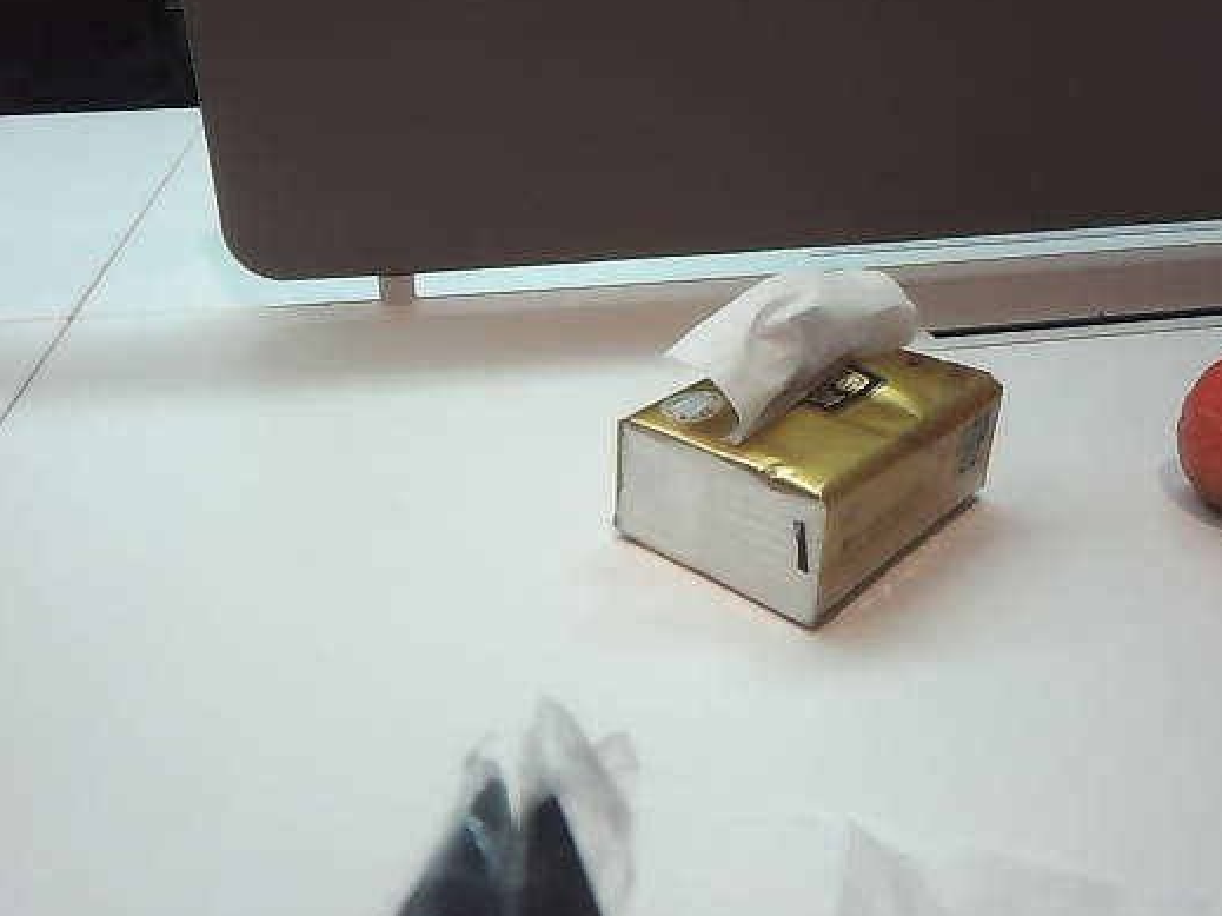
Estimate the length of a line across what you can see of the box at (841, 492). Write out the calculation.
Physical size ≈ 16.0 cm
Endpoints: (618, 528), (986, 470)
Size in pixels = sqrt((986 - 618)^2 + (528 - 470)^2) = 373 px
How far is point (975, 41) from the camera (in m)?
0.68
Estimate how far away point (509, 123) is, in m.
0.65
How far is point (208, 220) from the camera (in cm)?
88.0
